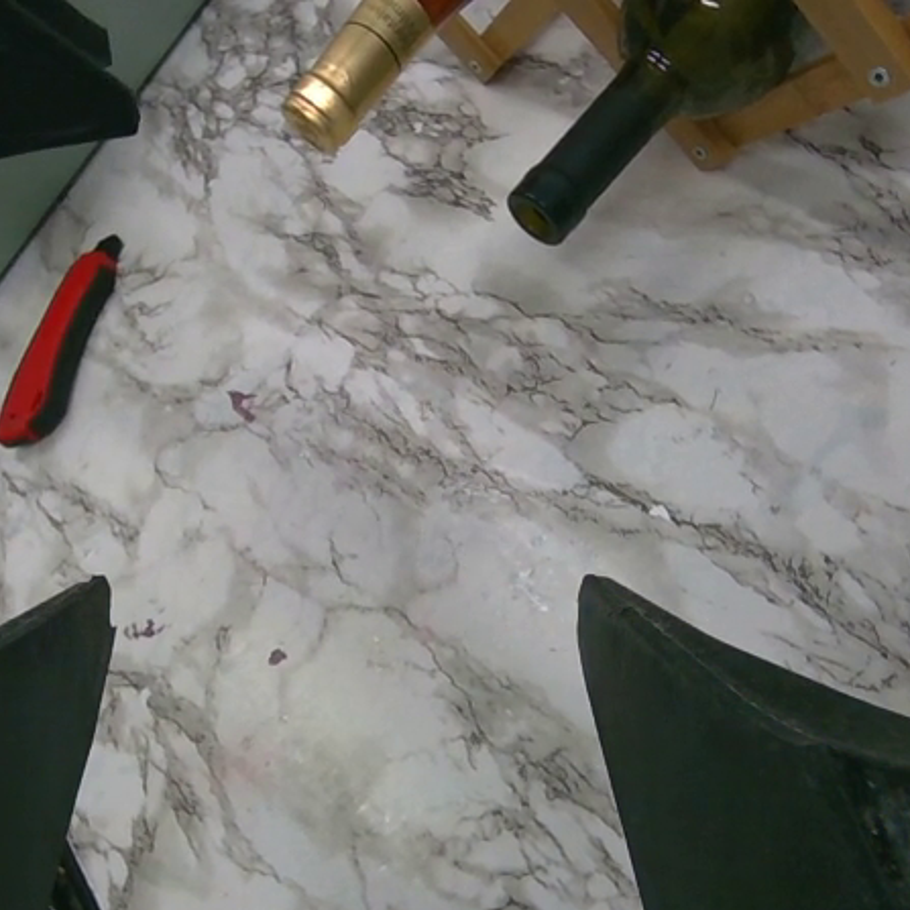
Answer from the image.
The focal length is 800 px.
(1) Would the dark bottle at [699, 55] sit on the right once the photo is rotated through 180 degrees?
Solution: No
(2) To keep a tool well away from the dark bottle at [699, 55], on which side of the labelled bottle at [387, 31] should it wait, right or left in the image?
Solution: Left
